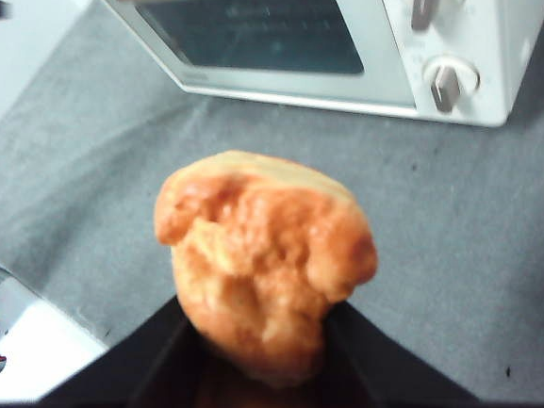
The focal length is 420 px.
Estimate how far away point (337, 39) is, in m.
0.322
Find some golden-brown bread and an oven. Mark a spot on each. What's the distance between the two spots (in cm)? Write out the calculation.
Golden-brown bread: pixel (261, 261), depth ≈ 8.3 cm
Oven: pixel (322, 36), depth ≈ 32.9 cm
Difference in the image plane ≈ 14.0 cm
Depth difference = 32.9 − 8.3 = 24.6 cm
Distance = √(difference in the image plane² + depth difference²) = √(14.0² + 24.6²) = 28.3 cm
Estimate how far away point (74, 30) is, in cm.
87.4
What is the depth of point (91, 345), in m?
0.436
